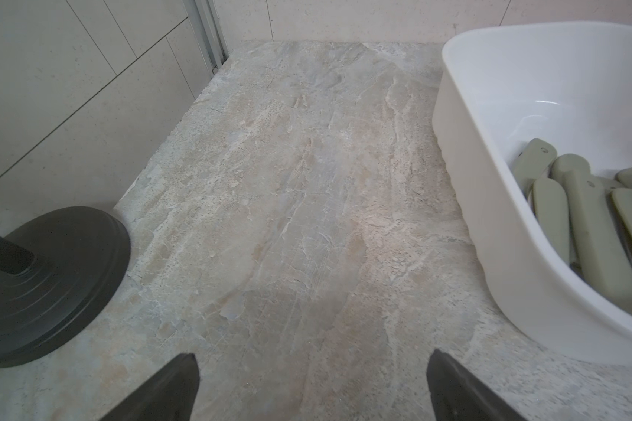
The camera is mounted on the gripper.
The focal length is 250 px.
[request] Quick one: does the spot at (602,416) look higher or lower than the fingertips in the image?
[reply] lower
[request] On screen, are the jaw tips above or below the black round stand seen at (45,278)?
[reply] below
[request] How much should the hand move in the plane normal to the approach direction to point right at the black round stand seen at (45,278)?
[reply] left by 18.3 cm; down by 2.1 cm
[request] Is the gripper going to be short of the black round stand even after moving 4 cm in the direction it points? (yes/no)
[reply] yes
